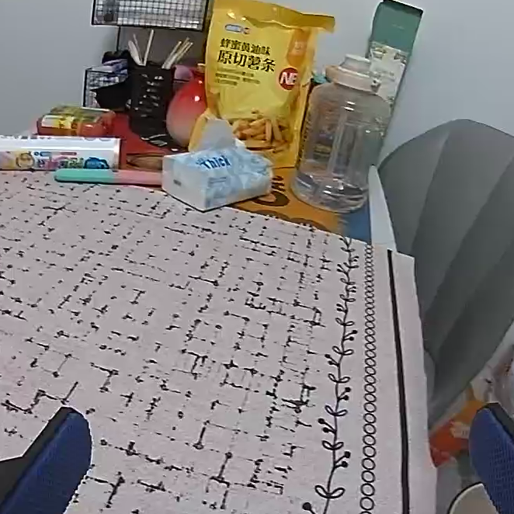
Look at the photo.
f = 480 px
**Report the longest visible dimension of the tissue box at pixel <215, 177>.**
Roughly 15.6 centimeters

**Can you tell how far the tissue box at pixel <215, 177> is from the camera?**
Roughly 59.9 centimeters

